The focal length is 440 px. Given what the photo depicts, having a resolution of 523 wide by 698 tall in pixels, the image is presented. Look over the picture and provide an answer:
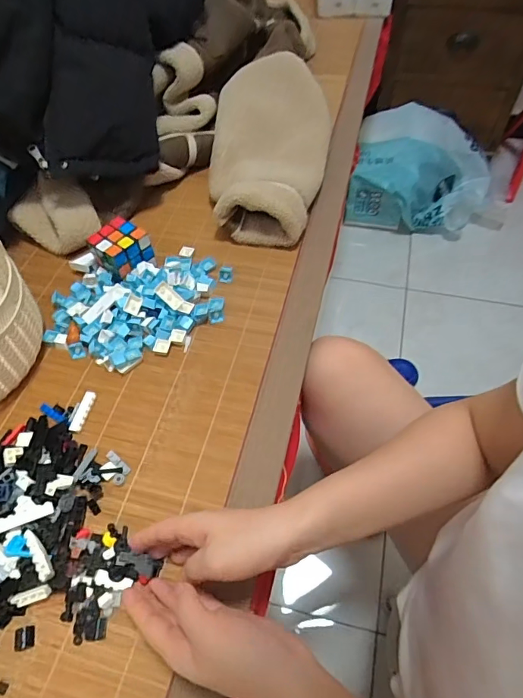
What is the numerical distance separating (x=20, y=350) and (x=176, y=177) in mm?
392

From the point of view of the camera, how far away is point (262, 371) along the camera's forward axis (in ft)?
1.72

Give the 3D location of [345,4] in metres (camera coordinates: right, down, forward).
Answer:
(0.203, -0.834, 1.071)

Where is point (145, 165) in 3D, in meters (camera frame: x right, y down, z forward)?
(-0.166, -0.262, 0.631)

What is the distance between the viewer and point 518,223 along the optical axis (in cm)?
133.6

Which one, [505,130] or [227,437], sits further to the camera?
[505,130]

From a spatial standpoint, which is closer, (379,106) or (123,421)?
(123,421)

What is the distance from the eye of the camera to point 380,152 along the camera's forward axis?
127.9 centimetres

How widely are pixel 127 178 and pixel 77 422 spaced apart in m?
0.38

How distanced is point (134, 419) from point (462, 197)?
4.121 ft

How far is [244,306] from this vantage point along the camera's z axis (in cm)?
58.0

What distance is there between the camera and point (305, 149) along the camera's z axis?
715 mm

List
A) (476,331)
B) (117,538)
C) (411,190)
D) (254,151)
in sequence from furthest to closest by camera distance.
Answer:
(411,190)
(476,331)
(254,151)
(117,538)

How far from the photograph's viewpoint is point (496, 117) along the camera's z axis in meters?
1.35

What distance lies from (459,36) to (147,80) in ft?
3.03

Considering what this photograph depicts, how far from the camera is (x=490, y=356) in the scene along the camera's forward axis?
1.05 metres

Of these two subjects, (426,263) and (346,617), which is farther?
(426,263)

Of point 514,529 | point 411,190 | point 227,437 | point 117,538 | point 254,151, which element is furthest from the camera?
point 411,190

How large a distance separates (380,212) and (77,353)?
40.31 inches

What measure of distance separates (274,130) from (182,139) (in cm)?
15.2

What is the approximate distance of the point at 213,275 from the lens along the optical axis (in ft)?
2.01

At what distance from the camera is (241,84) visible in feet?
2.39

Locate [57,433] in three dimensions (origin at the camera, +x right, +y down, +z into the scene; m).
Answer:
(-0.223, 0.092, 0.482)
